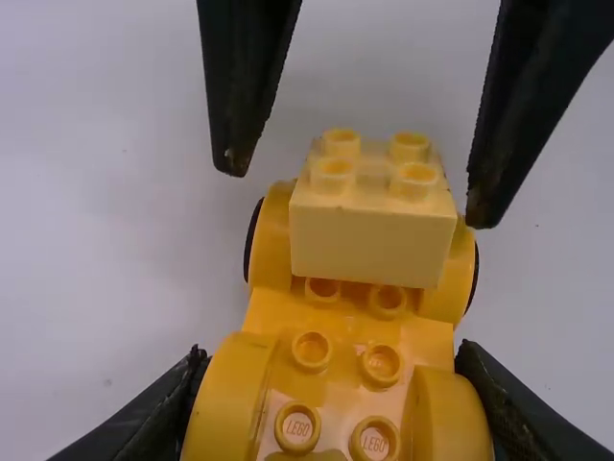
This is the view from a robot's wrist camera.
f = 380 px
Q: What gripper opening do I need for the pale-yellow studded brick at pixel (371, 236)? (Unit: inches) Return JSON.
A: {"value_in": 1.3}
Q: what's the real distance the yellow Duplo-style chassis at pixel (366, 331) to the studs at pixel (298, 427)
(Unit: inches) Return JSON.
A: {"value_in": 1.1}
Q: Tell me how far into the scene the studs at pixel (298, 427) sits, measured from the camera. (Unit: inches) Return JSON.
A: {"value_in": 3.0}
